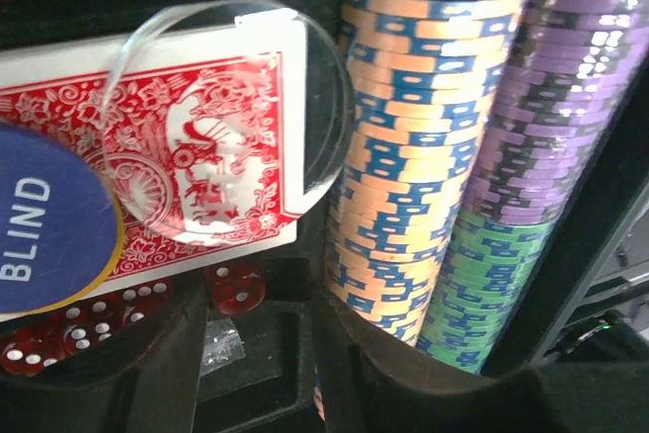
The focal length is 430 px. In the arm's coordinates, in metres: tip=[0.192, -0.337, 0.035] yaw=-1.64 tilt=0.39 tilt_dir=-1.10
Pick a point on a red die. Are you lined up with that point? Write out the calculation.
Red die: at (234, 277)
Where the gripper would land: (256, 292)
Error right in the picture ≈ -0.008 m
Error up in the picture ≈ 0.012 m
Picture right, in the arm's axes = (cos(yaw), sin(yaw)) = (cos(-1.64), sin(-1.64)) = (-0.069, -0.998)
Picture up, in the arm's axes = (-sin(yaw), cos(yaw)) = (0.998, -0.069)
Move = error right × picture right + error up × picture up = -0.008 × (-0.069, -0.998) + 0.012 × (0.998, -0.069) = (0.013, 0.007) m
Target = tip + move = (0.192, -0.337) + (0.013, 0.007) = (0.205, -0.330) m
Distance to move = √(0.013² + 0.007²) = 0.015 m
Lined up (within 0.02 m)? 0.015 < 0.02, so yes
